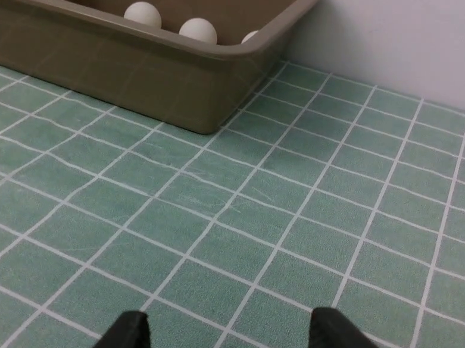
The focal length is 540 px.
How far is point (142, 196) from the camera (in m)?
0.386
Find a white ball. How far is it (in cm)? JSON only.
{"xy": [139, 8], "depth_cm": 56.3}
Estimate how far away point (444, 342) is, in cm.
30.9
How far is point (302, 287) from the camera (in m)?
0.332
